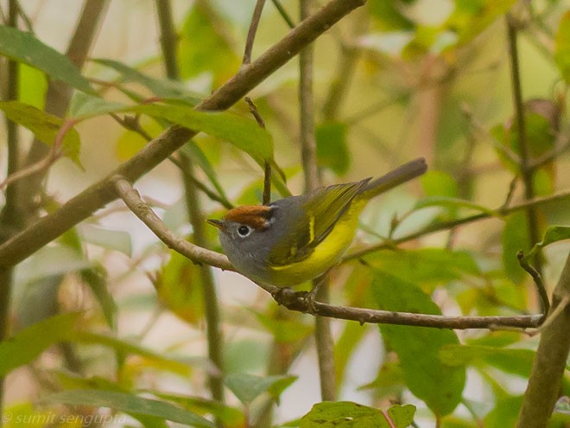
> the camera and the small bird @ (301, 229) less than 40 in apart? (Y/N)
Y.
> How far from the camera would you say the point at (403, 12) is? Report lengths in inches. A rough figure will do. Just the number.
26
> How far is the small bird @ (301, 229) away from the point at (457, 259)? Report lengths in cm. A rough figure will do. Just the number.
7
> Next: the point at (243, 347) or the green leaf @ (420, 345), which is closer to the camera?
green leaf @ (420, 345)
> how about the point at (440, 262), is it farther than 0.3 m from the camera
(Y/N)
Y.
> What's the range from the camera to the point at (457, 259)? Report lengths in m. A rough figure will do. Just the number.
0.50
